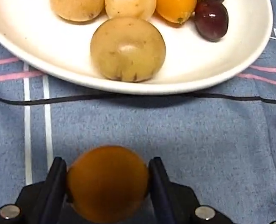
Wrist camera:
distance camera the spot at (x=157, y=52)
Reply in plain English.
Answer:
Close to 5.7 inches.
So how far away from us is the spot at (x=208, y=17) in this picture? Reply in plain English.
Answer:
Maybe 7.1 inches.
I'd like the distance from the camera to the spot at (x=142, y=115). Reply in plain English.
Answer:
Maybe 6.6 inches.
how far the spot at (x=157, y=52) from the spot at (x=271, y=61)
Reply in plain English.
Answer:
Best guess: 5.0 inches.
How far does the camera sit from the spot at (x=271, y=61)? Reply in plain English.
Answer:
8.2 inches or so.
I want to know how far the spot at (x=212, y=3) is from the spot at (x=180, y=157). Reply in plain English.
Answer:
Looks like 4.6 inches.
